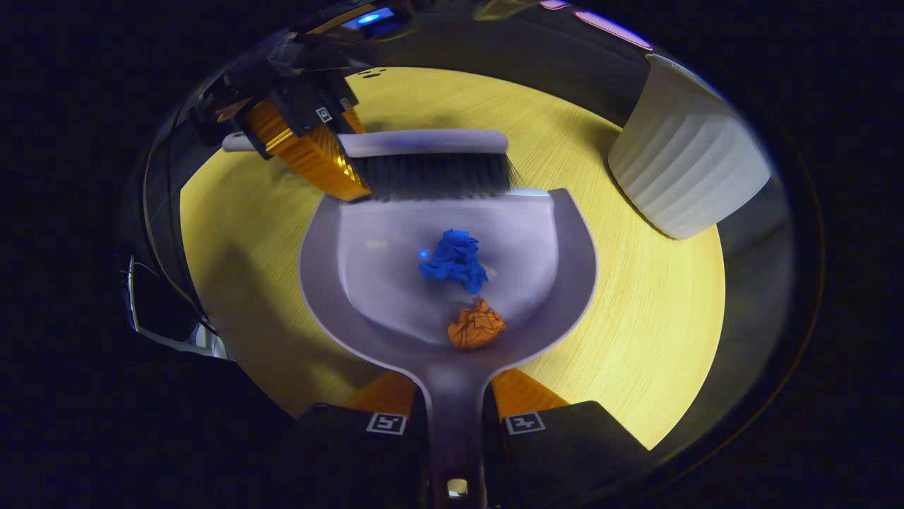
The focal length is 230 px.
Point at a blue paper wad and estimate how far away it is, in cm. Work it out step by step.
Position in the image: (453, 260)
Edge pixels: (435, 246), (482, 282)
Span in pixels = √((482 − 435)² + (282 − 246)²) = 59 px
Physical span ≈ 4.5 cm
Distance = focal length × physical span / span in pixels = 230 × 4.5 / 59 = 17.5 cm
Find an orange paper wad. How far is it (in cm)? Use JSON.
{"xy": [477, 325], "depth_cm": 14.5}
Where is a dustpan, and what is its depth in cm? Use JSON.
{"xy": [565, 283], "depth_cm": 14.4}
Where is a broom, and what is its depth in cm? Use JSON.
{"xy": [431, 159], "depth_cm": 15.3}
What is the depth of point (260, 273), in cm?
16.7
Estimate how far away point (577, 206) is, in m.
0.15
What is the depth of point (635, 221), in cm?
20.1
